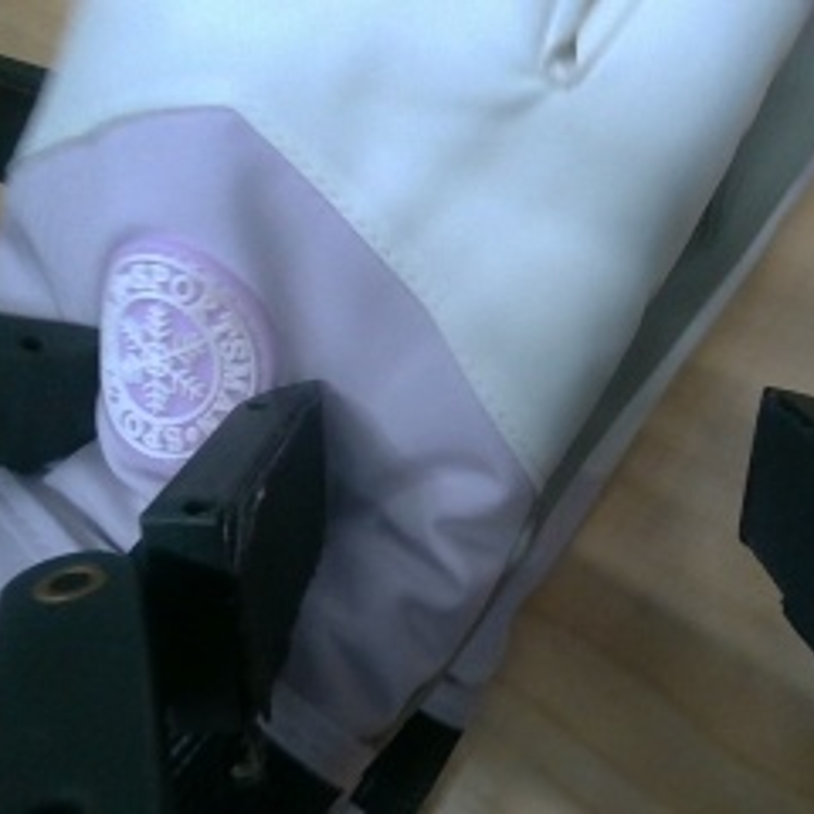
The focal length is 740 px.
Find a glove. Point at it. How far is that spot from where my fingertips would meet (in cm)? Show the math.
Where the fingertips would meet: pixel (521, 449), depth ≈ 11.2 cm
Glove: pixel (425, 167), depth ≈ 8.5 cm
Forward = object depth − fingertip depth = 8.5 − 11.2 = -2.7 cm
Right of the fingertips ≈ -1.3 cm
Down from the fingertips ≈ -3.4 cm
Straight-line distance = √(forward² + right² + down²) = √((-2.7)² + (-1.3)² + (-3.4)²) = 4.5 cm
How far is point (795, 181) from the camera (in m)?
0.123
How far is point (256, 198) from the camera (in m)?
0.088
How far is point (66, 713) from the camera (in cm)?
4.7
